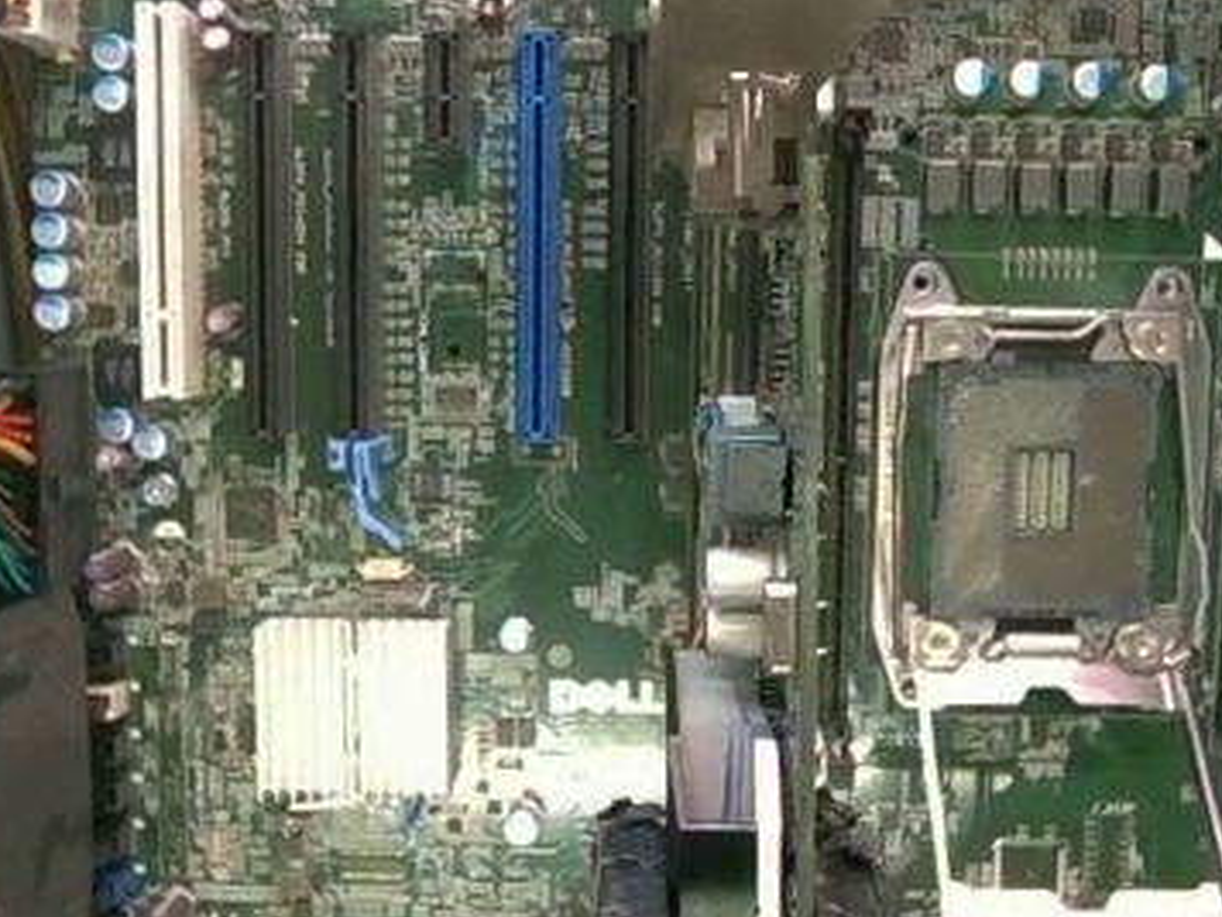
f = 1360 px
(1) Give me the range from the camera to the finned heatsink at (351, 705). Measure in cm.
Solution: About 31.2 cm
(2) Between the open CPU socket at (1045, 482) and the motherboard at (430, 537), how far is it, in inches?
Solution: About 5.6 in
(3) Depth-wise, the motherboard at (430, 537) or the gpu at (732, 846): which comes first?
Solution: The gpu
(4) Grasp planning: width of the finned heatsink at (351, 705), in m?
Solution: About 0.045 m
